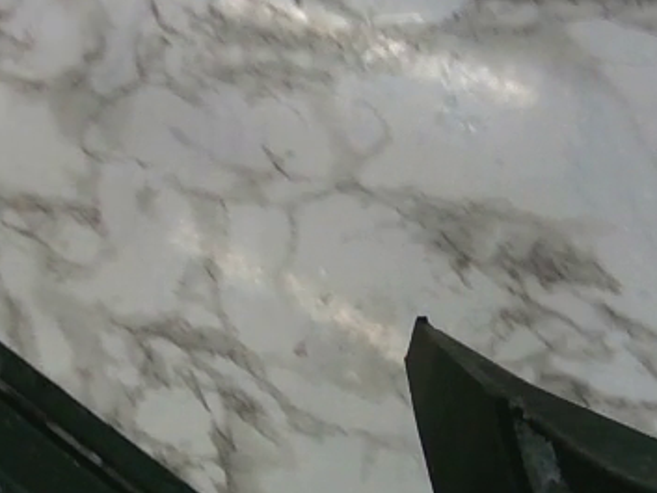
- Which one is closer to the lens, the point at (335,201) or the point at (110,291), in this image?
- The point at (335,201).
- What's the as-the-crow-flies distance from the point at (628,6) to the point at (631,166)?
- 0.07 m.
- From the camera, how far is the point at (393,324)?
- 0.37 m.
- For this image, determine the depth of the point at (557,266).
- 0.34 m.
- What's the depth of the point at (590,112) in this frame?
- 0.33 m.
